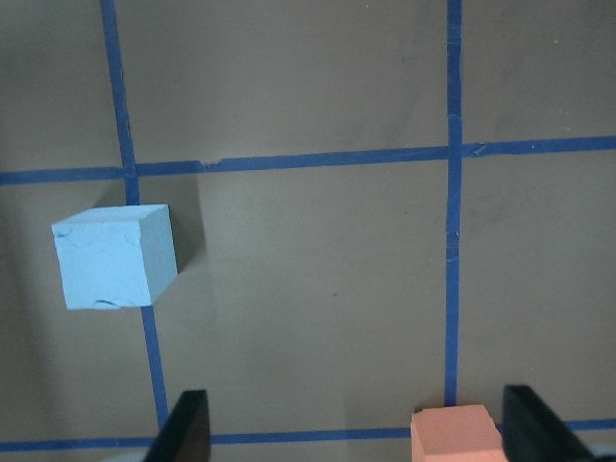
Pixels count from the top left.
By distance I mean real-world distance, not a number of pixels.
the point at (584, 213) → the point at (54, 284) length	422 millimeters
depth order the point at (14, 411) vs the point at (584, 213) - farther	The point at (14, 411)
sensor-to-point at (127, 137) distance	366 millimeters
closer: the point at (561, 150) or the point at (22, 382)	The point at (561, 150)
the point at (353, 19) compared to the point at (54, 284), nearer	The point at (353, 19)
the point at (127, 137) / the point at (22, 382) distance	235 millimeters
